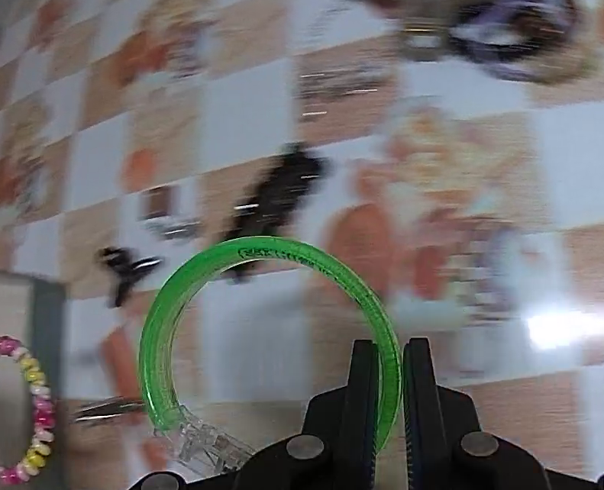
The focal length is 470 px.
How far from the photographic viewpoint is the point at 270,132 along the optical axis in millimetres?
272

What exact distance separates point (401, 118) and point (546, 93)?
0.081 m

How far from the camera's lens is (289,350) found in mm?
238

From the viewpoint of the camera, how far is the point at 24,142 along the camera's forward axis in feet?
1.220

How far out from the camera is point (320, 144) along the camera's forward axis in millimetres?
258

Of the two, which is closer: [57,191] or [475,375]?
[475,375]

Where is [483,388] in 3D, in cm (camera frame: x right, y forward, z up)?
(8.2, 19.9, -6.7)

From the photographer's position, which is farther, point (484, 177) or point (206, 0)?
point (206, 0)

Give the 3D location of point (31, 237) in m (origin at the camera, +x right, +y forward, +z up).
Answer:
(-0.222, 0.338, 0.005)

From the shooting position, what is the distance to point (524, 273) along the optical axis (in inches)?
7.98

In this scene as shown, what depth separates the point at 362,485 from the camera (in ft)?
0.218

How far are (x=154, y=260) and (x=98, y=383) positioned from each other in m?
0.092

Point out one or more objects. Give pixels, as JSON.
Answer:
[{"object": "translucent green bangle", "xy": [269, 319]}]

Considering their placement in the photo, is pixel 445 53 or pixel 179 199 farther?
pixel 179 199

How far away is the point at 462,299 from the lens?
21.2 cm

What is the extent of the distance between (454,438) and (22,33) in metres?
0.579

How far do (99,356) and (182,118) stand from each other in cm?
16.5

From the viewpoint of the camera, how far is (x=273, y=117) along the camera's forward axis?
0.274 m
